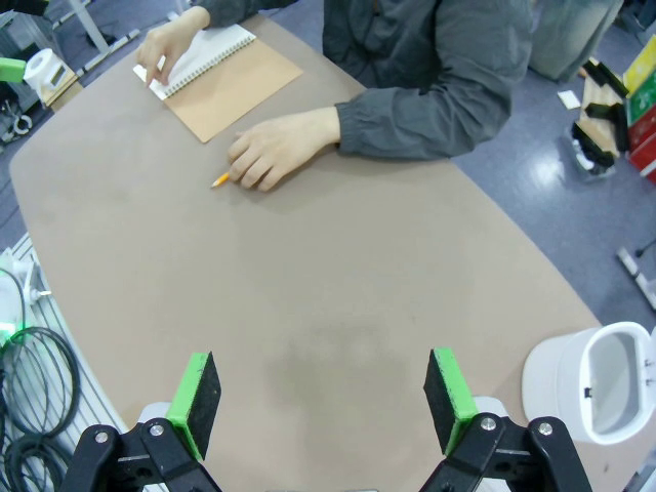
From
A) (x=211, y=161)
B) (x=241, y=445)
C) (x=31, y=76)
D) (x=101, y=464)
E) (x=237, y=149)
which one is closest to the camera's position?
(x=101, y=464)

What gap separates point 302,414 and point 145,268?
0.291 m

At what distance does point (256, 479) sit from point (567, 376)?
14.94 inches

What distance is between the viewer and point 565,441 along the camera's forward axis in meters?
0.075

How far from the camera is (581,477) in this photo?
0.206 ft

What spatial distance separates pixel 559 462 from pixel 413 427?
1.262 feet

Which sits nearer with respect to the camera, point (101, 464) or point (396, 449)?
point (101, 464)

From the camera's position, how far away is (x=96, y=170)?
0.526 meters

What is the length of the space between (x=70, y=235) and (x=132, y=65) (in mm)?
361

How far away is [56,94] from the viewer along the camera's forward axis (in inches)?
50.37

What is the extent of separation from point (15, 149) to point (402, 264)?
92.36 inches

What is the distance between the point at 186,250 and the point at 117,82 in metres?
0.406

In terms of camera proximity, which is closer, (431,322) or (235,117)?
(431,322)

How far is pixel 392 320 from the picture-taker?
453 millimetres

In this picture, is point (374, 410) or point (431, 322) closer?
point (374, 410)

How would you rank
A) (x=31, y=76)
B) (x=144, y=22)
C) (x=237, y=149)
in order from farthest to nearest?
(x=144, y=22) → (x=31, y=76) → (x=237, y=149)

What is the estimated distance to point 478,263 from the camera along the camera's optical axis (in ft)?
1.549

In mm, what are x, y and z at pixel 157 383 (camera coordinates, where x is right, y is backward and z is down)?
(-224, -433, 167)

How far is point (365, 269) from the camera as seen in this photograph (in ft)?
1.552

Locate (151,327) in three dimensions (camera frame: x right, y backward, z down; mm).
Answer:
(-238, -454, 95)

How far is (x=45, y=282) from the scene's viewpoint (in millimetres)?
620

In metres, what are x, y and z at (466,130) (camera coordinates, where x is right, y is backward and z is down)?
(0.192, -0.472, -0.174)

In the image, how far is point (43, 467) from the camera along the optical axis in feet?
1.588
